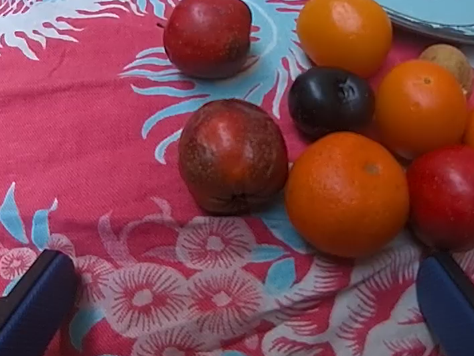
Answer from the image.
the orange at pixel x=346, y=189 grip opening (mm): 32
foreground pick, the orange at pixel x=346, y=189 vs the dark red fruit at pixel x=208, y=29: orange
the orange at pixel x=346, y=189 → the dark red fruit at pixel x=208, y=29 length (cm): 6.9
